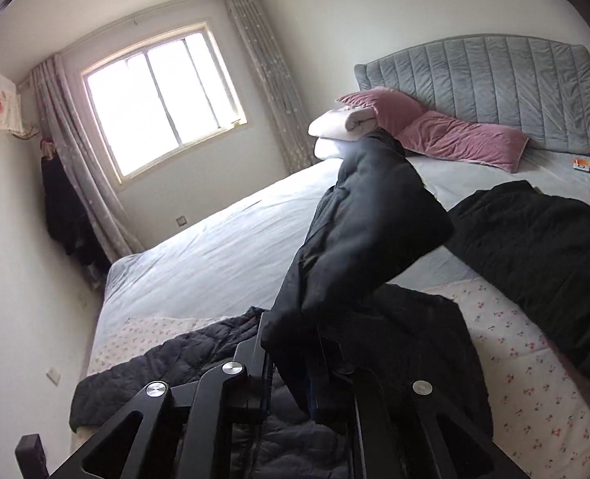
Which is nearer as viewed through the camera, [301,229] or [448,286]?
[448,286]

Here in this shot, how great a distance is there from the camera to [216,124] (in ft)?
7.560

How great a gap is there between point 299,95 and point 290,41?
67.4 centimetres

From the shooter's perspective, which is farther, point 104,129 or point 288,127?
point 288,127

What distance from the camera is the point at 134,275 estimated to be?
949mm

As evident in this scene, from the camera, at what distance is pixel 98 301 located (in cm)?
170.4

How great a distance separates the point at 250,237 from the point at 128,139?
1971 millimetres

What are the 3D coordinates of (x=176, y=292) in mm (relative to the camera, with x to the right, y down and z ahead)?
(-363, 160, 699)

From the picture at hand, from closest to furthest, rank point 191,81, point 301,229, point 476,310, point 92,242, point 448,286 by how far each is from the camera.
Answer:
point 476,310 → point 448,286 → point 301,229 → point 92,242 → point 191,81

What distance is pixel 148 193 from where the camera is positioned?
202.4 cm

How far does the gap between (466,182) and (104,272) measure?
96.38 inches

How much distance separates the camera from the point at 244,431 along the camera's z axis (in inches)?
9.77

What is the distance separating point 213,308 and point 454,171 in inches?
39.17

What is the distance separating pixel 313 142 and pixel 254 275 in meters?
2.307

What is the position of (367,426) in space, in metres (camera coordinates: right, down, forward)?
(0.019, 0.046, 0.049)

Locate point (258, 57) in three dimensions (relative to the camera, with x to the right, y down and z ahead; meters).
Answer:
(-0.367, -1.919, 2.121)

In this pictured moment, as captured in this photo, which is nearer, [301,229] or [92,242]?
[301,229]

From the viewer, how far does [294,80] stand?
96.43 inches

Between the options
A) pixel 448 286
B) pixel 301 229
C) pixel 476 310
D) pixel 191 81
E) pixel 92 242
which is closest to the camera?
pixel 476 310

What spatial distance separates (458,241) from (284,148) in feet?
7.843

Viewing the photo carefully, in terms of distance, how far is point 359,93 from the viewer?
137.6 centimetres

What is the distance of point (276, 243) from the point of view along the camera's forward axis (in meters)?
0.793

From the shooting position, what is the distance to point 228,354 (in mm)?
393
